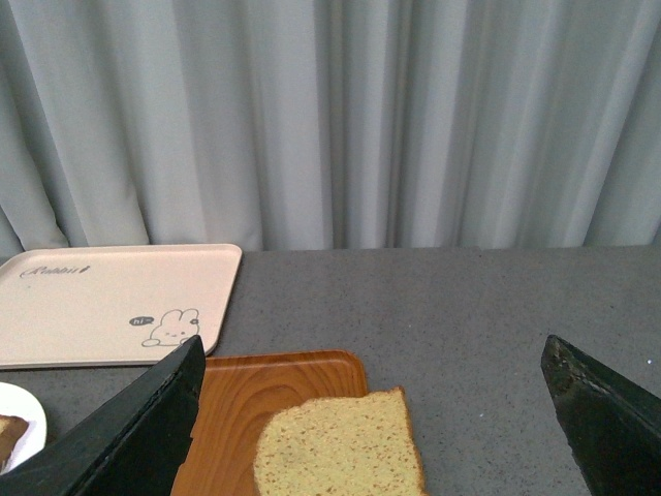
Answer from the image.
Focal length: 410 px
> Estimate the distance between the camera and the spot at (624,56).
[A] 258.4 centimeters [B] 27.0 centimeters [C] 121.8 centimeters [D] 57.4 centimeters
D
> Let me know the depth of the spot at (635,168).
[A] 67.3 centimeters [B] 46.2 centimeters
A
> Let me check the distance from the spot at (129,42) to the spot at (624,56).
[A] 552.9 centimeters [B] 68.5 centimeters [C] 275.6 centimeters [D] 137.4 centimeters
B
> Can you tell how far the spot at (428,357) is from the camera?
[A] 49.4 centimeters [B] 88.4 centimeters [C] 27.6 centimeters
A
